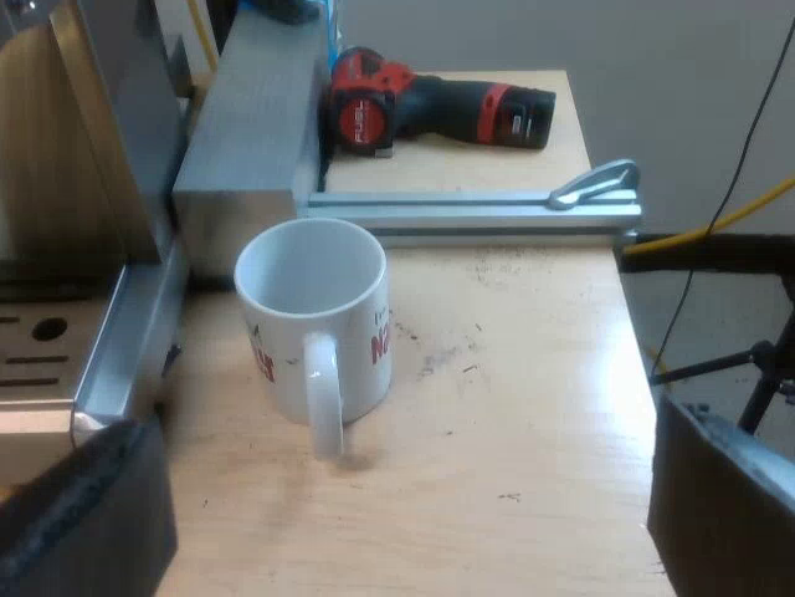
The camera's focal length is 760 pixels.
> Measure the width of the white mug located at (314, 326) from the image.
7.8 cm
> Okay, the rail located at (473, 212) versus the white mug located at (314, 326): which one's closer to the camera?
The white mug
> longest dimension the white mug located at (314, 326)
12.5 cm
